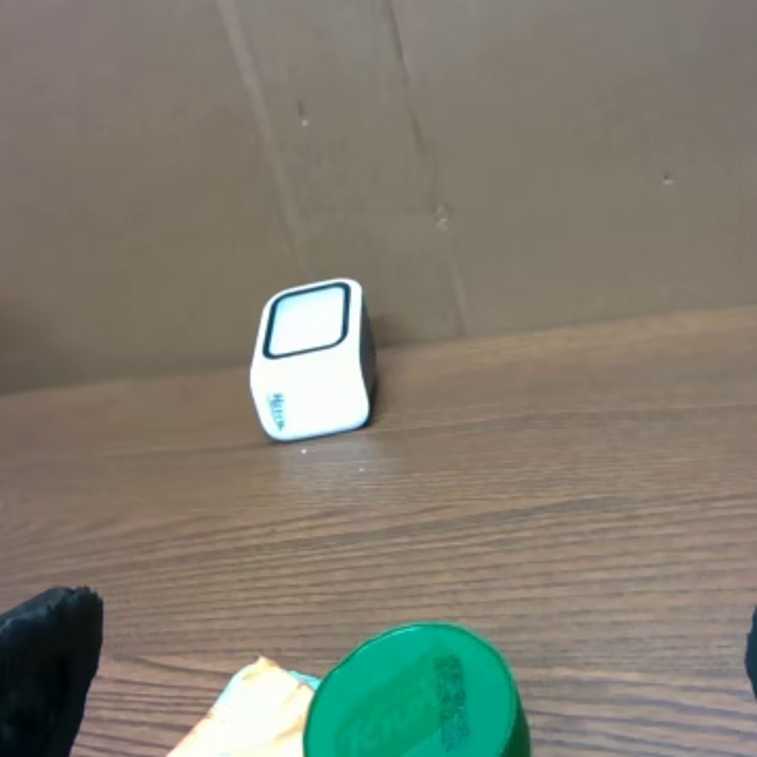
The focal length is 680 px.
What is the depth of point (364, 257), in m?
0.644
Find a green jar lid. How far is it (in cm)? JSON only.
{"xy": [417, 697], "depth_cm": 20.4}
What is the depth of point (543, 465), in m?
0.437
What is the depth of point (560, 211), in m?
0.578
